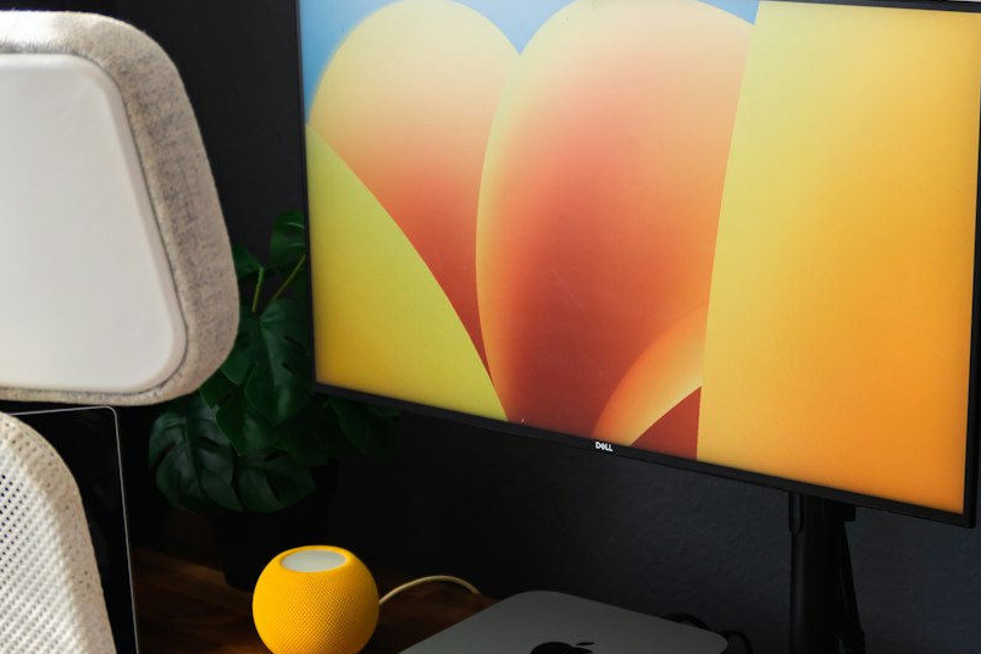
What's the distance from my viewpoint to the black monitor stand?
6.4 feet
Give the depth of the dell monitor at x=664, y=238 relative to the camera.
6.2 feet
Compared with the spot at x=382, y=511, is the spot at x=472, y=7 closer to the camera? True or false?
true
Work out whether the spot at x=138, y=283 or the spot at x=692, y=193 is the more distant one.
the spot at x=692, y=193
